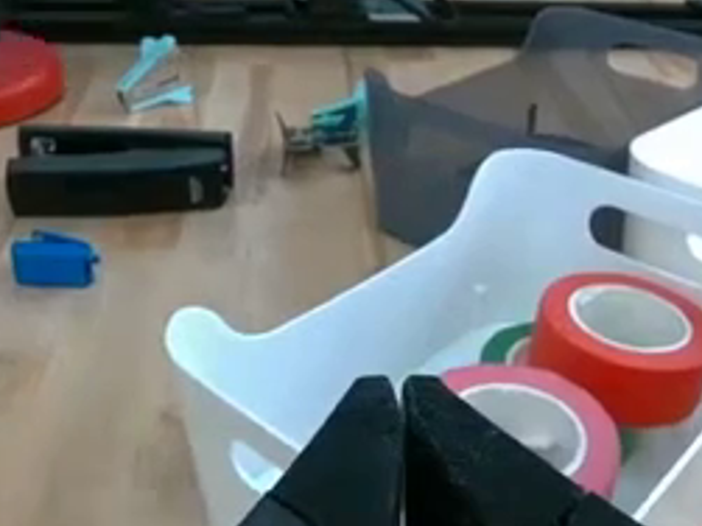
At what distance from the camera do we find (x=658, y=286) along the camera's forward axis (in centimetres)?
32.7

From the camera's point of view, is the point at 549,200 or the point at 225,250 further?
the point at 225,250

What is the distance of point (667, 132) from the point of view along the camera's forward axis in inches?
15.19

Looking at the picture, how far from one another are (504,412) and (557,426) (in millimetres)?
16

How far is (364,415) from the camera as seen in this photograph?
0.306ft

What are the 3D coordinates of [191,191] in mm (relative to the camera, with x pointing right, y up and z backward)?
(-85, 38, -484)

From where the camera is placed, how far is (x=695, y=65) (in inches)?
20.78

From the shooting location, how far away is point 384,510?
0.237ft

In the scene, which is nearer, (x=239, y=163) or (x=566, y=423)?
(x=566, y=423)

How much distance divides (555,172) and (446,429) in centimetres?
28.9

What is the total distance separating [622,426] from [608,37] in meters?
0.330

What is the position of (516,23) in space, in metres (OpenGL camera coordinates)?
(0.132, 0.192, -0.739)

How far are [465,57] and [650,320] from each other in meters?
0.450

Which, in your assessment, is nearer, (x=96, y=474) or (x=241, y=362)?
(x=241, y=362)

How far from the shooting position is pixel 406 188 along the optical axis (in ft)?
1.493

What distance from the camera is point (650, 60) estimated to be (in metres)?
0.548

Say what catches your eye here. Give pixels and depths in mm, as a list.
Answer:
- small blue block (51, 258): 417 mm
- black stapler (118, 172): 473 mm

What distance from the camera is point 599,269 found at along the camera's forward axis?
0.367 meters
